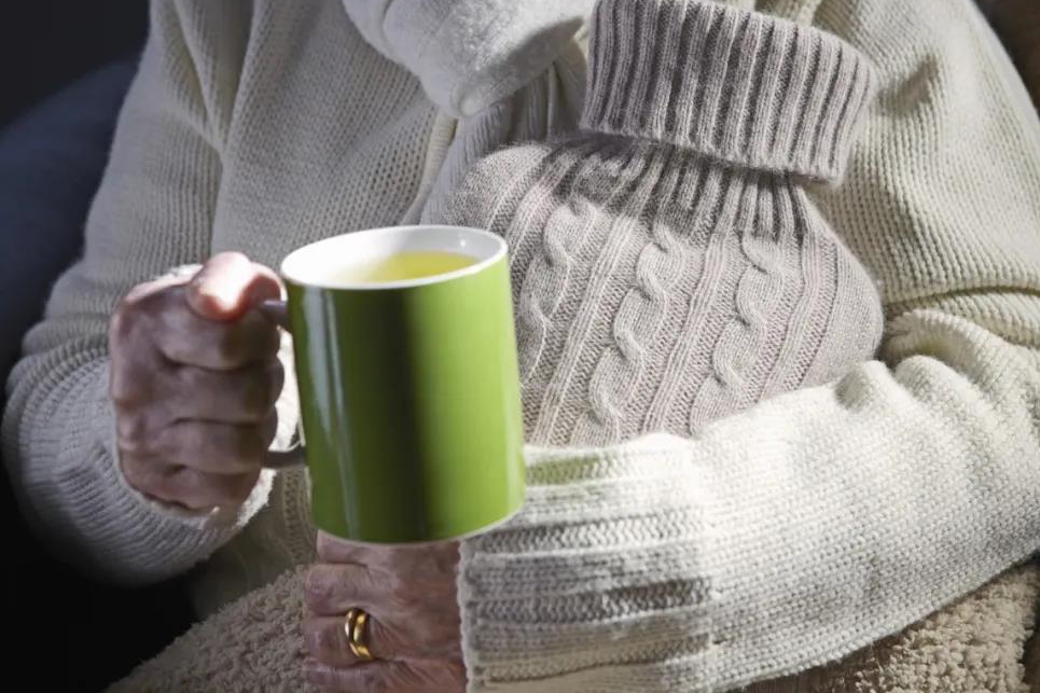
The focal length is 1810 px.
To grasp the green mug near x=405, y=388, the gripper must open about 7.5 cm.
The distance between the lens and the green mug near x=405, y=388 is 61.2 cm.
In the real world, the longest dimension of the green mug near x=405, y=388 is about 10.8 cm.
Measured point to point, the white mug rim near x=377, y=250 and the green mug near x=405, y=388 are 6.9 cm apart.
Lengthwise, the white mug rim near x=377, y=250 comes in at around 8.1 cm.
